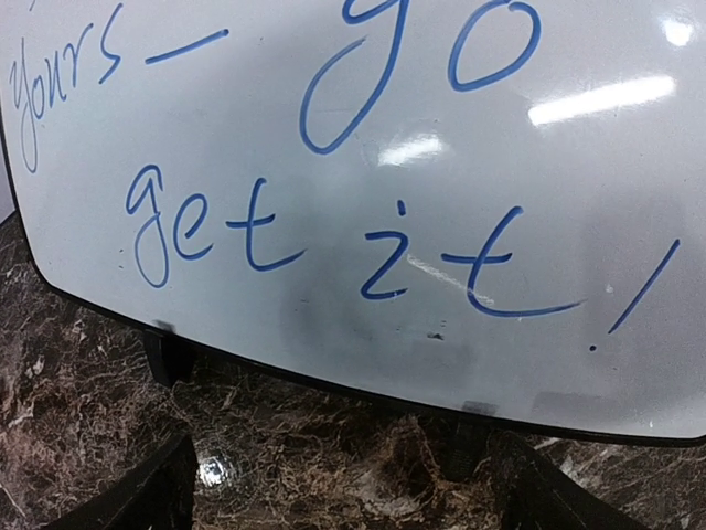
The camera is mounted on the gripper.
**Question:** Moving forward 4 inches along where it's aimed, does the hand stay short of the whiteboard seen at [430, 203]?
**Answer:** no

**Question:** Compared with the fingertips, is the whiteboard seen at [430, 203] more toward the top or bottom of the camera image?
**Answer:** top

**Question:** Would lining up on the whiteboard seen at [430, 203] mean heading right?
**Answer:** yes

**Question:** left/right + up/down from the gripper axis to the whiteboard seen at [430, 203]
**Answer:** 1.0 inches to the right / 2.3 inches up

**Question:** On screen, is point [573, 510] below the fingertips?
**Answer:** yes

